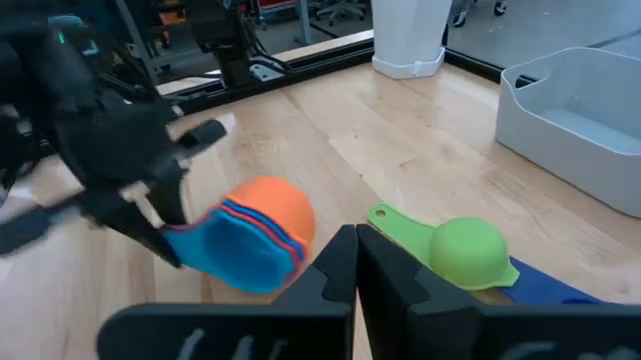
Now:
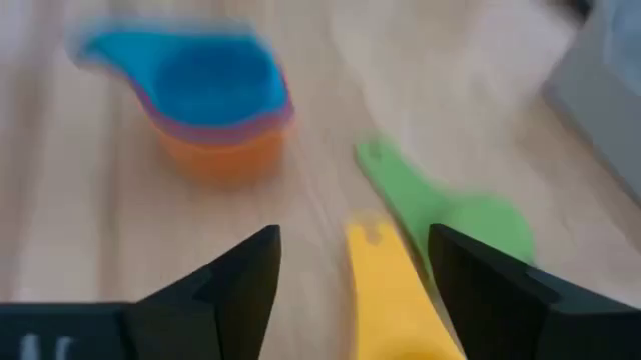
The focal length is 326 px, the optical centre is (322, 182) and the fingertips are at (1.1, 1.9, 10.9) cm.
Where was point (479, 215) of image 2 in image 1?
[459, 229]
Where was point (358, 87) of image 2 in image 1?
[358, 174]
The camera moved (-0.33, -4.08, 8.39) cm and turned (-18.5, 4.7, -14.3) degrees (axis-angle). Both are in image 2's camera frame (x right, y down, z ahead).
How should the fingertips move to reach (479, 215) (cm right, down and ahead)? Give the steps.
Match in image 1: (459, 229)
Lens distortion: small
Corrected for the turn = (459, 229) rotated by (18.5, -4.7, 14.3) degrees = (425, 152)
Disparity in y = 152 − 215 = -63 px
Pixels from centre = 152 − 182 = -30 px
Depth = (focal length × move down − pixels from centre × move ahead) / disparity = (326 × (-4.08) − (-30) × 8.39) / (-63) = (-1330.08 − (-251.7)) / (-63) = -1078.38 / (-63) = 17.1 cm
Right of the camera = (x − centre x) × depth / focal length = (479 − 322) × 17.1 / 326 = 8.2 cm
Down from the camera = (y − centre y) × depth / focal length = (215 − 182) × 17.1 / 326 = 1.7 cm
From the fingertips = (right, down, depth) − fingertips = (8.2, 1.7, 17.1) − (1.1, 1.9, 10.9) = (7.1, -0.2, 6.2) cm
Between the fingers? no
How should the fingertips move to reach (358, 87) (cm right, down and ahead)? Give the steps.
Match in image 1: (358, 174)
Lens distortion: small
Corrected for the turn = (358, 174) rotated by (18.5, -4.7, 14.3) degrees = (347, 72)
Disparity in y = 72 − 87 = -15 px
Pixels from centre = 72 − 182 = -110 px
Depth = (focal length × move down − pixels from centre × move ahead) / disparity = (326 × (-4.08) − (-110) × 8.39) / (-15) = (-1330.08 − (-922.9)) / (-15) = -407.18 / (-15) = 27.1 cm
Right of the camera = (x − centre x) × depth / focal length = (358 − 322) × 27.1 / 326 = 3.0 cm
Down from the camera = (y − centre y) × depth / focal length = (87 − 182) × 27.1 / 326 = -7.9 cm
From the fingertips = (right, down, depth) − fingertips = (3.0, -7.9, 27.1) − (1.1, 1.9, 10.9) = (1.9, -9.8, 16.2) cm
Between the fingers? no
